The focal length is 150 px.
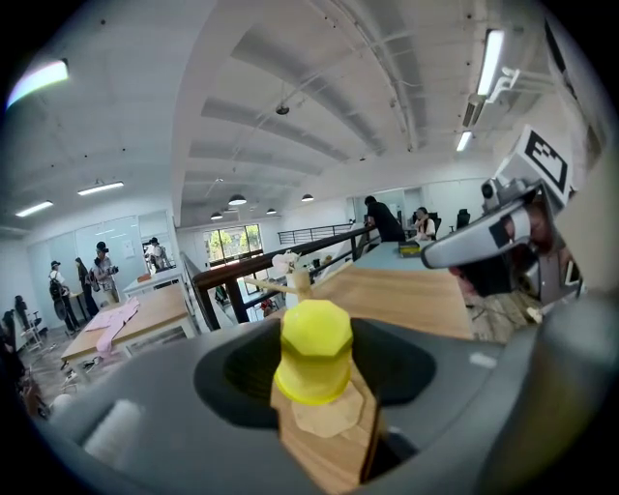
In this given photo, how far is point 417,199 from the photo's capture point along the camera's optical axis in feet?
15.568

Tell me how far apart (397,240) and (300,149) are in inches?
163.67

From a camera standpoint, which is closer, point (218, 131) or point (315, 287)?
point (315, 287)

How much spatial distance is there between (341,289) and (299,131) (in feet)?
14.088

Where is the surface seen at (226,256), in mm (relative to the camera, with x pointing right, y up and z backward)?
(-3967, -482, -6147)

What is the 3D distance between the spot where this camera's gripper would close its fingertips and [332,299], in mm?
682

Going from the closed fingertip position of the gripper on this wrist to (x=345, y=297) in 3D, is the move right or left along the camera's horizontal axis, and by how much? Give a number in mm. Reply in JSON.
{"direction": "right", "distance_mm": 165}

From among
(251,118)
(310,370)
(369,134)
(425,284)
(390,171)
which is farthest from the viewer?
(390,171)

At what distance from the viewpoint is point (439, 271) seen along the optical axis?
79.1 cm

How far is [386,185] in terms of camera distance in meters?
4.841

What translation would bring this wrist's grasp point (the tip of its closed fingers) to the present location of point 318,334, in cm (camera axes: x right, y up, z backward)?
(-0.5, -0.1, 2.9)

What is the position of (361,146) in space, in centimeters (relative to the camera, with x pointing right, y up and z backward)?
(166.8, 346.5, -435.0)

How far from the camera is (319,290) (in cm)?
86.5

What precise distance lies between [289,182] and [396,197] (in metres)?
4.733

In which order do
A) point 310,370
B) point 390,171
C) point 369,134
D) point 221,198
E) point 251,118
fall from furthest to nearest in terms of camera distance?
point 221,198, point 390,171, point 369,134, point 251,118, point 310,370

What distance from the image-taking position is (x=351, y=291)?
793 mm

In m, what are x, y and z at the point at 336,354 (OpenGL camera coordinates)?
(0.014, -0.064, -0.075)

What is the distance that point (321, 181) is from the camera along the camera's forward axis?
6.134m

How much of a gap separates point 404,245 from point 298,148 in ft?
14.530

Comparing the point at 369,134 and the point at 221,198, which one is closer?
the point at 369,134

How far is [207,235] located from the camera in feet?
18.331

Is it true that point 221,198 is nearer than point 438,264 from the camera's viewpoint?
No

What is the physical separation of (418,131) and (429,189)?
198.6 cm

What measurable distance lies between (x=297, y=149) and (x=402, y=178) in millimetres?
3798

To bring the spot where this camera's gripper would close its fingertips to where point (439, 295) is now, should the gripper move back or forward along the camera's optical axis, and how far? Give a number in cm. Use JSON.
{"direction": "forward", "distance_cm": 44.5}

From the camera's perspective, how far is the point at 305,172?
5621 millimetres

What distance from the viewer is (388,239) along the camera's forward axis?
207.1 cm
